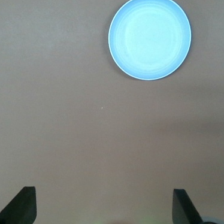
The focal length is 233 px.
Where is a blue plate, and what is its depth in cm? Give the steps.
Position in the image: (150, 36)
Edge pixels: (108, 37), (191, 37)
Apparent span = 191 − 108 = 83 px
Real span ≈ 19.8 cm
Distance = focal length × real span ÷ apparent span = 233 × 19.8 ÷ 83 = 55.6 cm
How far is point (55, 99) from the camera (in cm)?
63.3
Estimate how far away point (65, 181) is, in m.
0.69
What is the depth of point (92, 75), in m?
0.61
